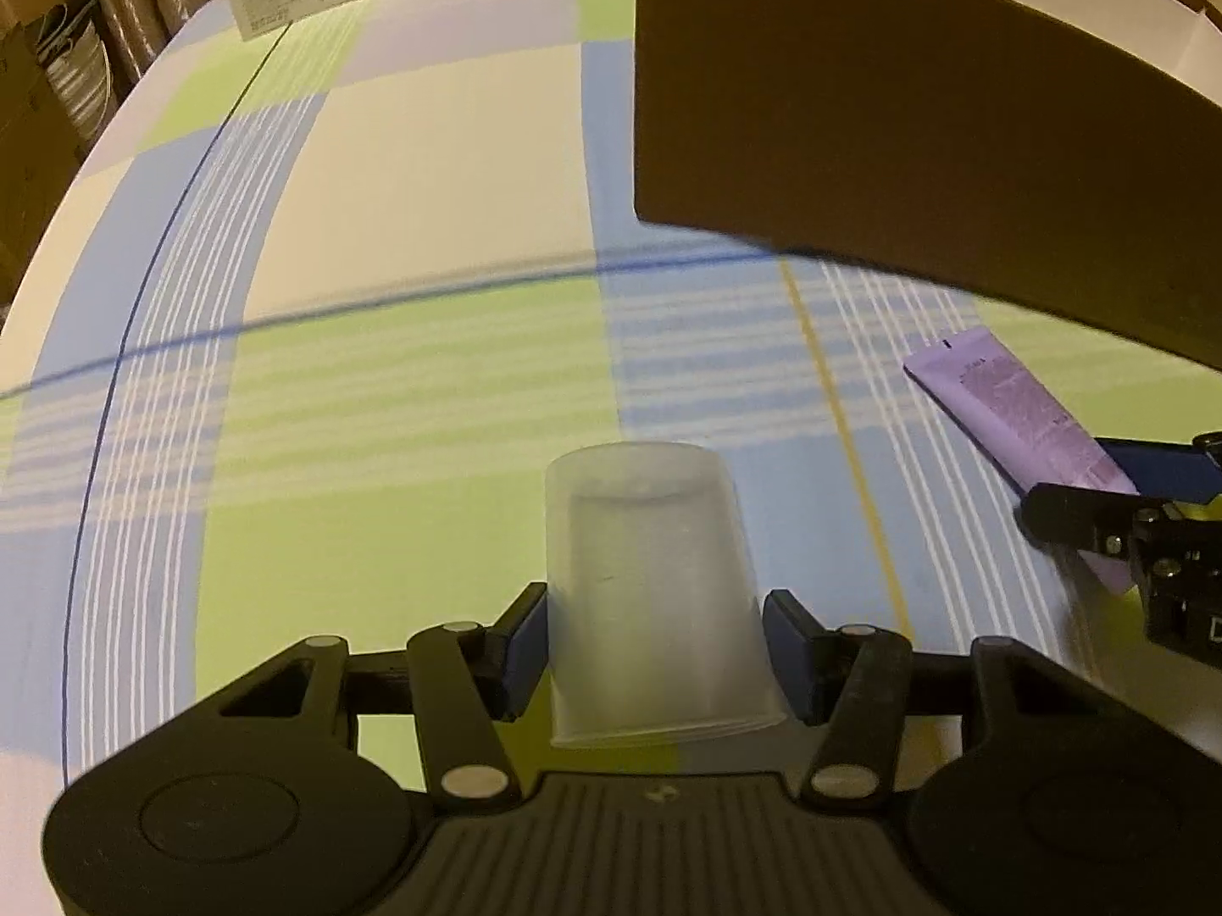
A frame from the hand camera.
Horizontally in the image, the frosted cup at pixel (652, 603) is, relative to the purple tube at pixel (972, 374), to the left.
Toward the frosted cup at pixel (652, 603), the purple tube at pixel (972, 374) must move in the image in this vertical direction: down.
